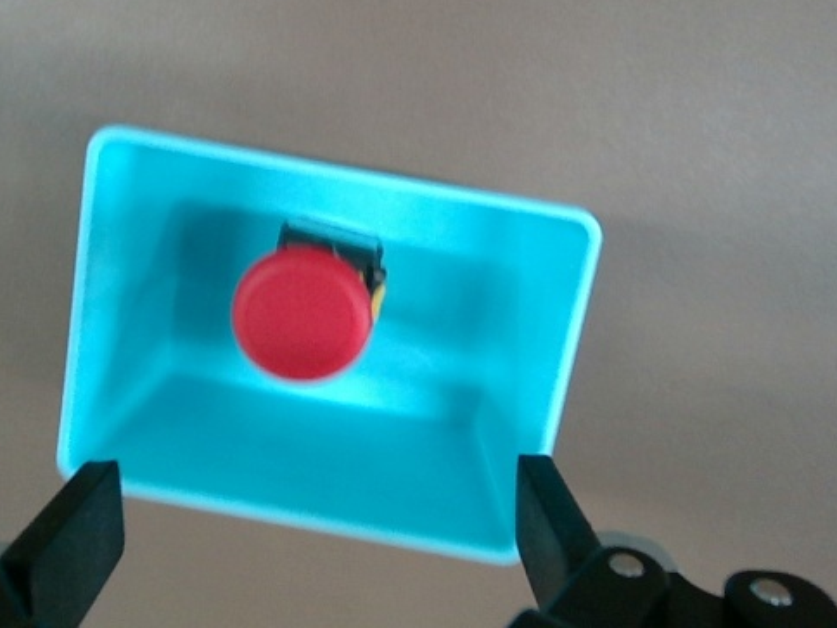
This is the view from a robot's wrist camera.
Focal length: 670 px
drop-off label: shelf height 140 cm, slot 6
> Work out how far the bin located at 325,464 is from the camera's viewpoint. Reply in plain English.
22.8 cm.
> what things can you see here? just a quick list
blue bin, round red object with a black part, black gripper fingers
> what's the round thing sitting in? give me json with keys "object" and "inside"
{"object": "round red object", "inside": "blue bin"}
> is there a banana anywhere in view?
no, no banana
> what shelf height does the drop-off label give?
the label gives a shelf height of 140 cm.
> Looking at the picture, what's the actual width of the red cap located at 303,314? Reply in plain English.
I'd estimate 3.8 cm.
